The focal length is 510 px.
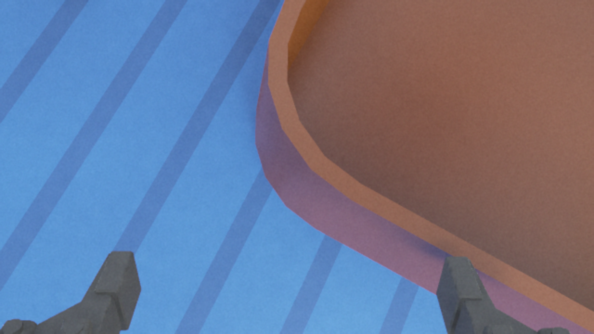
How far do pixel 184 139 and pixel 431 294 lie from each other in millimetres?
127

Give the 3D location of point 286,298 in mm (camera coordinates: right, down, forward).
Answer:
(-4, 55, 213)

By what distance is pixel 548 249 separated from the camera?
23.2 cm

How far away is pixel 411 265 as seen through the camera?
19.6 centimetres

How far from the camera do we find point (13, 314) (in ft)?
0.644

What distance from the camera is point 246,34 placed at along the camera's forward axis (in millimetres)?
240

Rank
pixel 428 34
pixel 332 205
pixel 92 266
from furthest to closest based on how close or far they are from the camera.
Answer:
1. pixel 428 34
2. pixel 92 266
3. pixel 332 205

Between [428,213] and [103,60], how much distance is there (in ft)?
0.525

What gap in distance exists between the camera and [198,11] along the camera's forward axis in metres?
0.240

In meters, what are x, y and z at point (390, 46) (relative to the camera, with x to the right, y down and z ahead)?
(0.045, -0.058, 0.246)

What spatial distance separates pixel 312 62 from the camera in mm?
238

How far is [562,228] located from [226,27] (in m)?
0.182

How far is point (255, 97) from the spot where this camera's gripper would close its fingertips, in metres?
0.102

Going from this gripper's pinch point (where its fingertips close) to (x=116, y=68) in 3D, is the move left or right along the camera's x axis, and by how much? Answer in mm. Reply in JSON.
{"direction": "left", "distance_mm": 78}

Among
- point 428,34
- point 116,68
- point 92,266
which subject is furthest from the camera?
point 428,34

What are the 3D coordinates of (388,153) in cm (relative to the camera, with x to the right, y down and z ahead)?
(4.2, -0.6, 23.2)

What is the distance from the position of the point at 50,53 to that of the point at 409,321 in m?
0.195

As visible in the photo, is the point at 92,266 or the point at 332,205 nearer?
the point at 332,205

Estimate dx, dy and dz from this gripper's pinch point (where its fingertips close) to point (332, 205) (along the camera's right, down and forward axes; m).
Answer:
(0.015, -0.019, 0.021)

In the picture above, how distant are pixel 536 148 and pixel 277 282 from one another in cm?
13.9

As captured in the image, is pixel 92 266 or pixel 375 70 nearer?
pixel 92 266

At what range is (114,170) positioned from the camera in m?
0.216

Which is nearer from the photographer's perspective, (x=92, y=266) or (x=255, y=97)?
(x=92, y=266)

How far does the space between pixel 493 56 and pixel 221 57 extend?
0.134 meters

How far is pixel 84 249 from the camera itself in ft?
0.676

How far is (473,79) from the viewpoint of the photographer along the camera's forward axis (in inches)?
9.78
